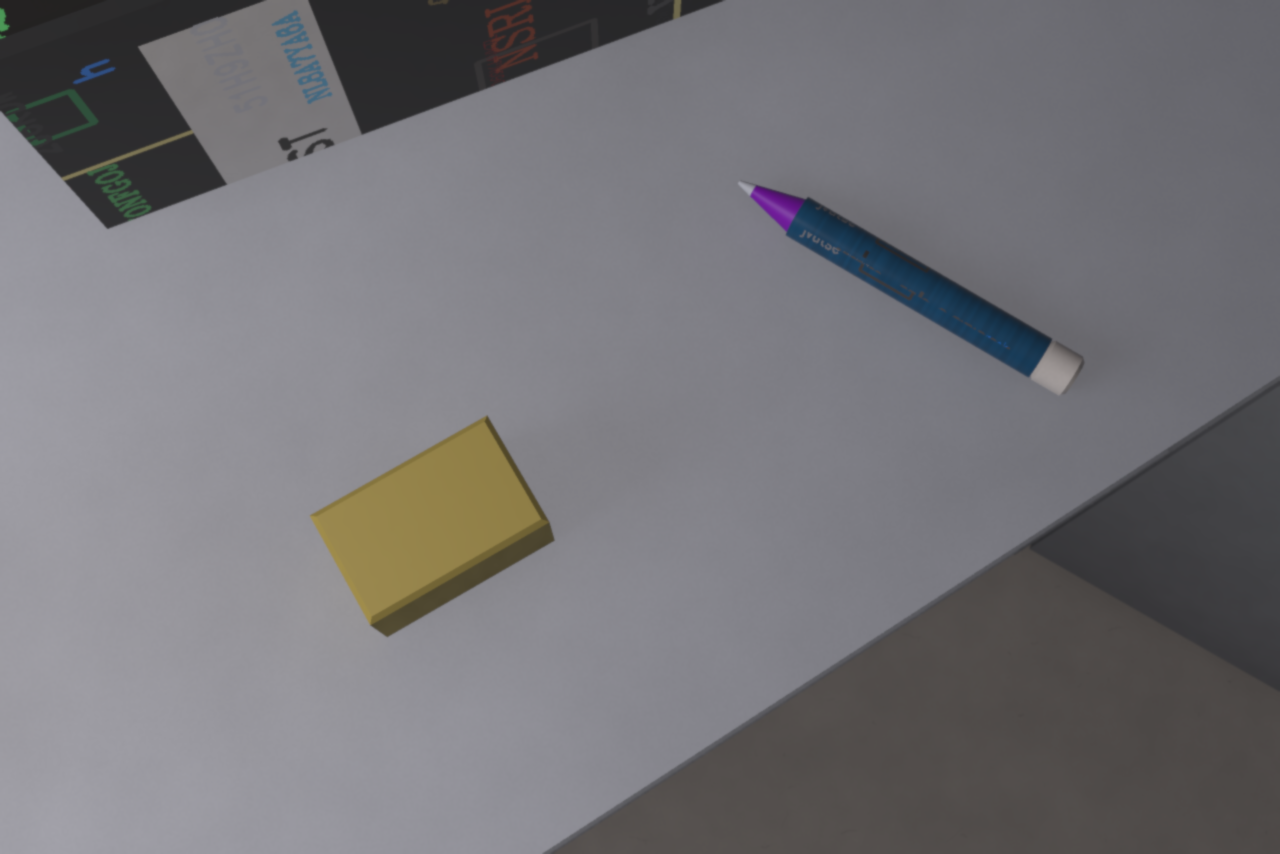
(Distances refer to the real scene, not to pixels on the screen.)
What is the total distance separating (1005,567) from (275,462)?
2.057 ft

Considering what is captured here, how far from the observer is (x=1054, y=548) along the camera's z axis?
930 mm

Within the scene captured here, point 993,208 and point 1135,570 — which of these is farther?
point 1135,570

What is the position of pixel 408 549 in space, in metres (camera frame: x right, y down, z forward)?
(-0.050, 0.027, 0.374)

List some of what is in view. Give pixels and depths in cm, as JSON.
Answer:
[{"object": "pen", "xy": [921, 288], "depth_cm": 40.7}]

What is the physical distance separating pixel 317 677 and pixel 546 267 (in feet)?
0.37

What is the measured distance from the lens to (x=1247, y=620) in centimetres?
85.5

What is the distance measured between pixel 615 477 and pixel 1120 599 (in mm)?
612

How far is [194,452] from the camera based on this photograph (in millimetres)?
408

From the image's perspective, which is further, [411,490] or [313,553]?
[313,553]

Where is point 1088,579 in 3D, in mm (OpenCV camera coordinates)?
(247, 84, 949)

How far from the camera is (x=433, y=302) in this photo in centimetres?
41.7

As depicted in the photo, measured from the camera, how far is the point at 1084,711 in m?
0.94

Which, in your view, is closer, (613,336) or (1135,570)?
(613,336)

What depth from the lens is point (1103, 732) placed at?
0.94 meters

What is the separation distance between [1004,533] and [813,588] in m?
0.05

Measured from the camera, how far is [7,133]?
42.5 centimetres

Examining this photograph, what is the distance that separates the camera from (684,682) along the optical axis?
0.40 m
